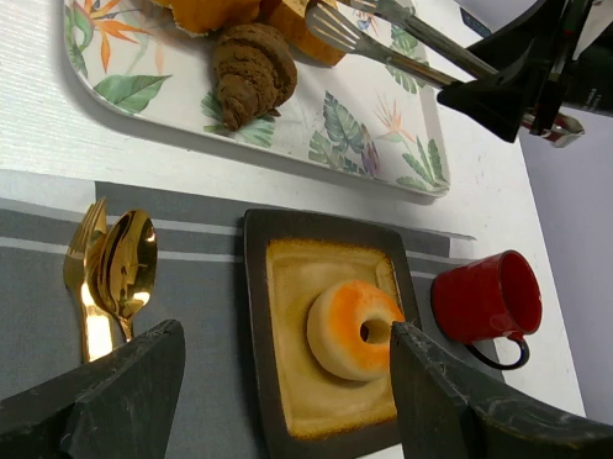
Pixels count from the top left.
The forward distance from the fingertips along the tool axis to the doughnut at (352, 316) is 138 mm.
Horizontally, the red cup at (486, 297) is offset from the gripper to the right.
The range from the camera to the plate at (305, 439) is 354 mm.
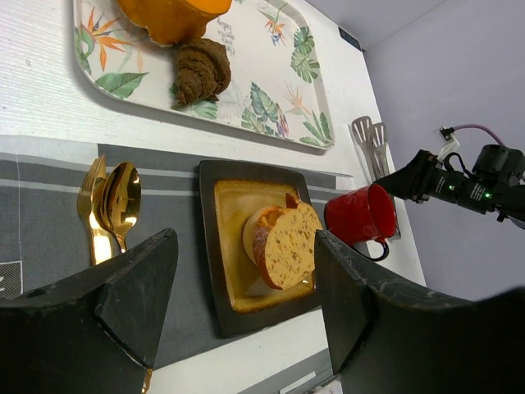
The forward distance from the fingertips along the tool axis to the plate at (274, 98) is 383 mm.
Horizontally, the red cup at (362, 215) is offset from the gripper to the right.
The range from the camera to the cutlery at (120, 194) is 289 mm.
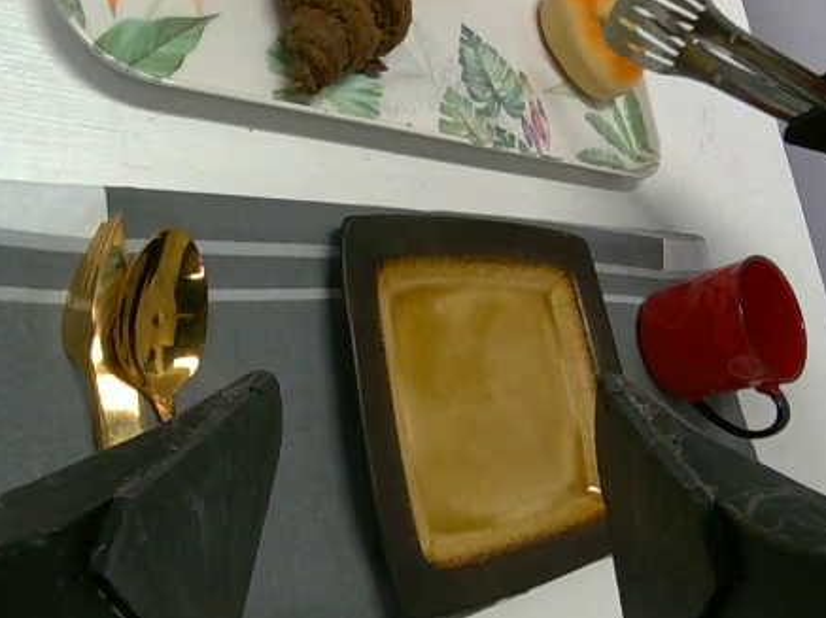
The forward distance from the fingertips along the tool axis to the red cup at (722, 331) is 213 mm.
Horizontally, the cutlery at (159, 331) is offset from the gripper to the left.
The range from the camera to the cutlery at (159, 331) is 290 mm.
